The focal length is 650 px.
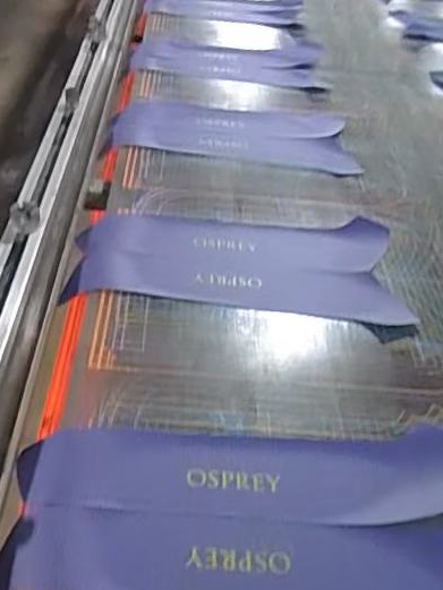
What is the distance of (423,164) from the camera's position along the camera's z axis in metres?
1.213

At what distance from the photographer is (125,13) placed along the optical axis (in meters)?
1.803

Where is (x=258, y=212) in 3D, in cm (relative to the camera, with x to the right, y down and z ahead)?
(5.8, -13.0, 102.9)

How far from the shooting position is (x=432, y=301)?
35.65 inches

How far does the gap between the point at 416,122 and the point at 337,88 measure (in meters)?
0.200

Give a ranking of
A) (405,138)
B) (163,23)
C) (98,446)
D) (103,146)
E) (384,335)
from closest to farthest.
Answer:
(98,446)
(384,335)
(103,146)
(405,138)
(163,23)

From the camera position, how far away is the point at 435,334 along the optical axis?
0.846 m

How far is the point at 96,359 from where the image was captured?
0.750 metres

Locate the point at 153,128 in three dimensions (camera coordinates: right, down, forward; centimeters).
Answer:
(-13.3, -32.4, 126.2)

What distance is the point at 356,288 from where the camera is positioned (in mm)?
901

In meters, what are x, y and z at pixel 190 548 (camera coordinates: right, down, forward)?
(-0.028, 0.227, 0.582)

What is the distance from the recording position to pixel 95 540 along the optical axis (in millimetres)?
576

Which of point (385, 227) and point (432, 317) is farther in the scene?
point (385, 227)

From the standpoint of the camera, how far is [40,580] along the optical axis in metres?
0.546

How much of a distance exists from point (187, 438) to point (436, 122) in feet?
3.284

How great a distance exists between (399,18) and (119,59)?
1.041 m

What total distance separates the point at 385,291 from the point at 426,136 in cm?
55.4

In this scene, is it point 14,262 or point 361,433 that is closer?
point 361,433

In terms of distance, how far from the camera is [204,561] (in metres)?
0.575

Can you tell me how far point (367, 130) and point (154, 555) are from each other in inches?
38.61

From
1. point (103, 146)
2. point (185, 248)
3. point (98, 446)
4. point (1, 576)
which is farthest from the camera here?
point (103, 146)

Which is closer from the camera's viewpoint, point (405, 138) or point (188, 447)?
point (188, 447)

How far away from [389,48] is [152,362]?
1.301 metres
